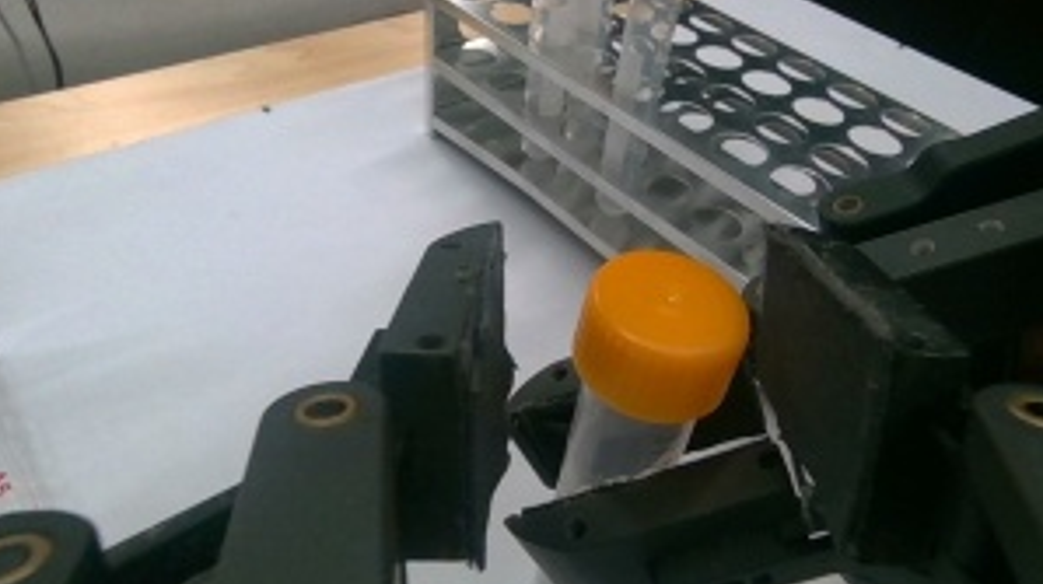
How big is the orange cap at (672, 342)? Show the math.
True size ≈ 2.0 cm
Edge pixels: (586, 304), (733, 369)
Size in the image = √((733 − 586)² + (369 − 304)²) = 161 px
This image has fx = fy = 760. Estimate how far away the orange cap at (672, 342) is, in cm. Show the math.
Depth = focal length × true size ÷ size in the image = 760 × 2.0 ÷ 161 = 9.4 cm
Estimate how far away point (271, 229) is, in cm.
30.2
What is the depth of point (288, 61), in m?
0.447
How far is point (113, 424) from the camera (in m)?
0.227
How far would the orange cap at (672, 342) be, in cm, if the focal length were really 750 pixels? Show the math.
Depth = focal length × true size ÷ size in the image = 750 × 2.0 ÷ 161 = 9.3 cm
